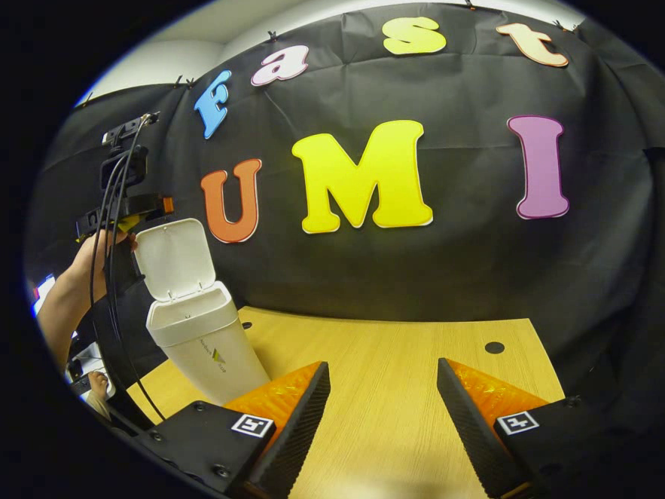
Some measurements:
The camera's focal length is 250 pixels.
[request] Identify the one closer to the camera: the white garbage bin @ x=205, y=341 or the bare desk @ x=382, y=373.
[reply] white garbage bin
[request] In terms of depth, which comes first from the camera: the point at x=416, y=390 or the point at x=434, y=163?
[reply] point at x=416, y=390
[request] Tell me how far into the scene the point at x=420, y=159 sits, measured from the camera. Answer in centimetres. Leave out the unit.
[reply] 50.6
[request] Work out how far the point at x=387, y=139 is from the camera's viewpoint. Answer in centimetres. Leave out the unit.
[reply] 52.5
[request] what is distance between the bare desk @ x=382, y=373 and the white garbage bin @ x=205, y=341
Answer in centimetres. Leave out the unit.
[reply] 39.9
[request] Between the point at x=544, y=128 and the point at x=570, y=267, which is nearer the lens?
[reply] point at x=544, y=128
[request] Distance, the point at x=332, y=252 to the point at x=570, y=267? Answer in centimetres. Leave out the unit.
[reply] 68.0
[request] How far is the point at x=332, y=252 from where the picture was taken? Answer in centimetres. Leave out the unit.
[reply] 67.8
